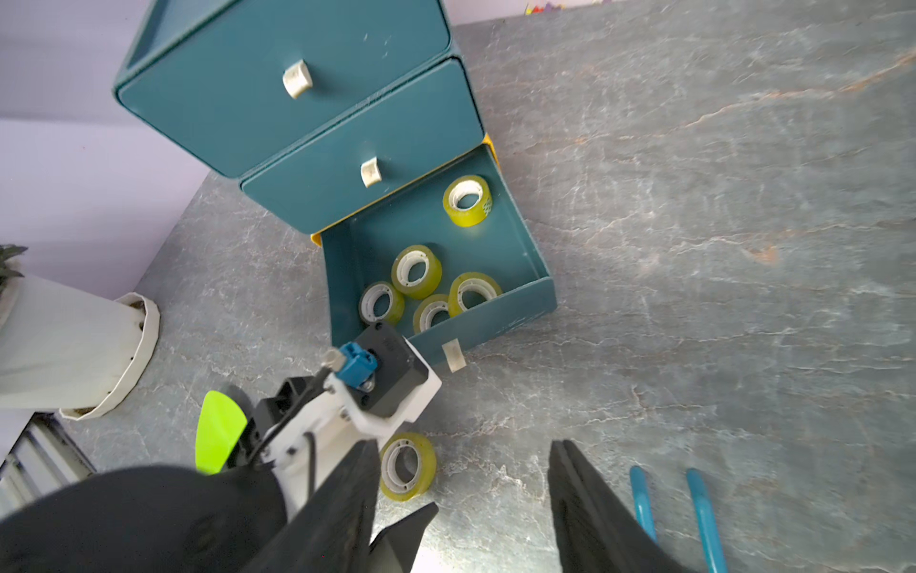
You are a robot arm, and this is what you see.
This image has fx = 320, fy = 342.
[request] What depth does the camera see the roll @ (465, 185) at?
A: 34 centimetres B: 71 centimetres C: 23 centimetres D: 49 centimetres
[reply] A
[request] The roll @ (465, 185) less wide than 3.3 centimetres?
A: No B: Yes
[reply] A
